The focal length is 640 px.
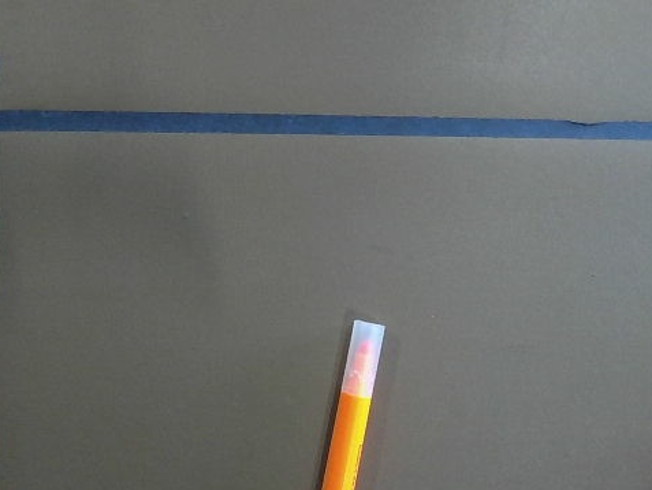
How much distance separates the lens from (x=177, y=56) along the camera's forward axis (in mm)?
319

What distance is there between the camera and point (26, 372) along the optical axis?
0.303 meters

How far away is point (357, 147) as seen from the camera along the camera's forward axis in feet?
1.061

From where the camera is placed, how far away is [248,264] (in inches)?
12.41

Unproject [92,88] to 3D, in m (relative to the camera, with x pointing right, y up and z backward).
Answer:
(-0.113, 0.076, -0.314)

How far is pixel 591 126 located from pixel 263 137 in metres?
0.174

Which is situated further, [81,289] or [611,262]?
[611,262]

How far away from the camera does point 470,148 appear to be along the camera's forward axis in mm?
328

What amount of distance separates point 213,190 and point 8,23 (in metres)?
0.125

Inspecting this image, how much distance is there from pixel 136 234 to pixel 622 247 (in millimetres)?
250

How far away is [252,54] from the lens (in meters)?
0.322

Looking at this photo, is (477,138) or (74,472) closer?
(74,472)

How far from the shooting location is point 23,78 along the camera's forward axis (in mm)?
312

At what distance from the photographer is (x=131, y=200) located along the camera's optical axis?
31.2 cm

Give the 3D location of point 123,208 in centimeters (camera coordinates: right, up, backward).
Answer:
(-9.7, 1.7, -31.2)

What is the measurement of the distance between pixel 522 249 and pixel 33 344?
24.5 centimetres

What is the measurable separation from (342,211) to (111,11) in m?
0.149

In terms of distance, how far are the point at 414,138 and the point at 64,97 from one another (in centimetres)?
17.2

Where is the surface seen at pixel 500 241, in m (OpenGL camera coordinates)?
(0.091, 0.002, -0.327)

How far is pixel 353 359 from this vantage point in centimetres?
31.4

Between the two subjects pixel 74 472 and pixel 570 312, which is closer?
pixel 74 472
